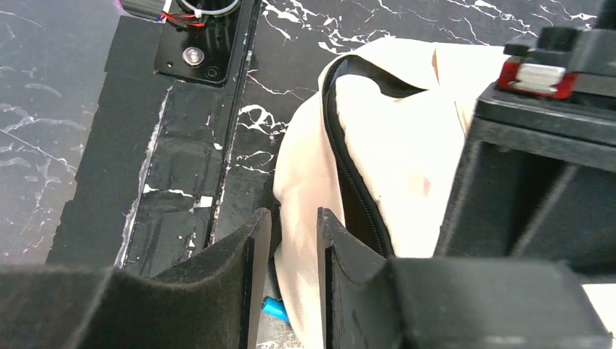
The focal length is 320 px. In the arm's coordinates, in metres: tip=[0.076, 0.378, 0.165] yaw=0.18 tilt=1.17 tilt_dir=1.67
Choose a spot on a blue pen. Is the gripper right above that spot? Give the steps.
Blue pen: pixel (272, 305)
Spot straight below the gripper: (267, 242)
Error right in the picture ≈ 0.006 m
Error up in the picture ≈ -0.055 m
Picture right, in the arm's axes = (cos(yaw), sin(yaw)) = (cos(0.18), sin(0.18)) = (0.984, 0.179)
Picture up, in the arm's axes = (-sin(yaw), cos(yaw)) = (-0.179, 0.984)
Move = error right × picture right + error up × picture up = 0.006 × (0.984, 0.179) + (-0.055) × (-0.179, 0.984) = (0.016, -0.053) m
Target = tip + move = (0.076, 0.378) + (0.016, -0.053) = (0.092, 0.325) m
Distance to move = √(0.016² + (-0.053)²) = 0.055 m
Lined up (within 0.02 m)? 0.055 ≥ 0.02, so no
